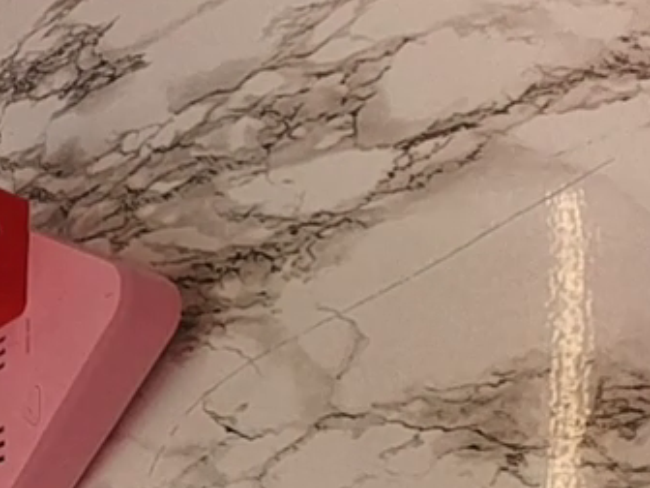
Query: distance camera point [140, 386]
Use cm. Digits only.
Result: 27.1
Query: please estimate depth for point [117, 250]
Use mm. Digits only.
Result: 305
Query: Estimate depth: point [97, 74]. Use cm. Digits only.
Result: 36.3
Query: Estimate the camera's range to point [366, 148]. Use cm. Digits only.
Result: 26.7
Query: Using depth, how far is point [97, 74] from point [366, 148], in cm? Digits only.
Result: 18.6
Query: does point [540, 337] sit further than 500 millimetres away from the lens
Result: no
